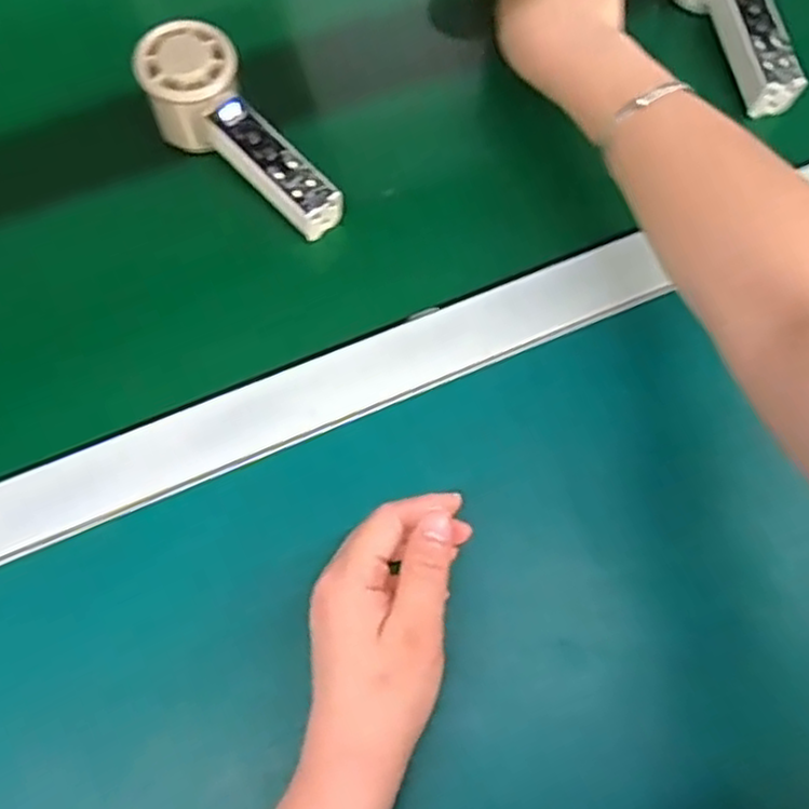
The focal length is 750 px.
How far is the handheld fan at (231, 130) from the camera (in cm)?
47.2
